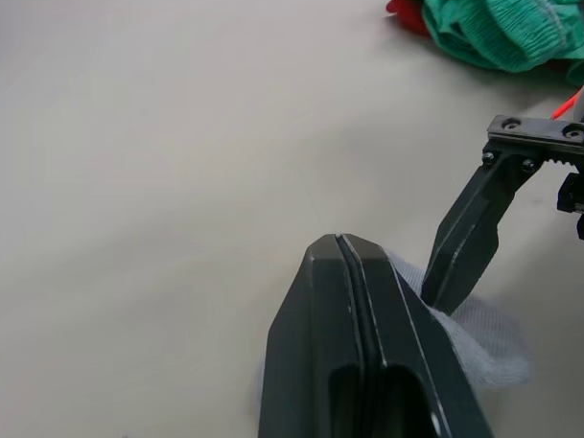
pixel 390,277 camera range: 69 mm
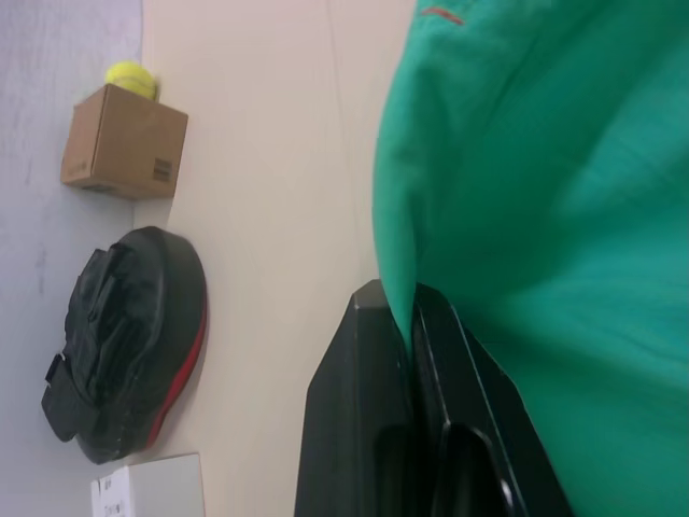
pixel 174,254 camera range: 421 mm
